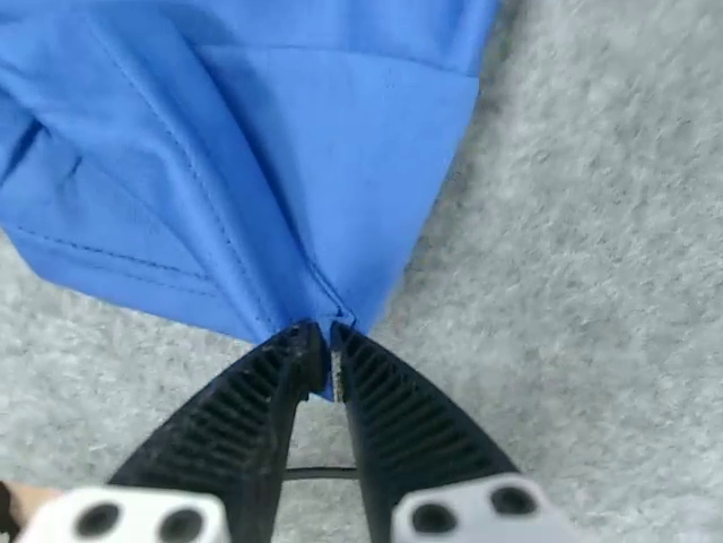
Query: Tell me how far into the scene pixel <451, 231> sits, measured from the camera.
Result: Close to 6.5 inches.
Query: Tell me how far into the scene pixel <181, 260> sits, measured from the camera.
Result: Close to 5.7 inches.
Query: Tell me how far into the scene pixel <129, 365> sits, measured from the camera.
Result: Close to 6.5 inches.
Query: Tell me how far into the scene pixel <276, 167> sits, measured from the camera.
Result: Close to 5.8 inches.
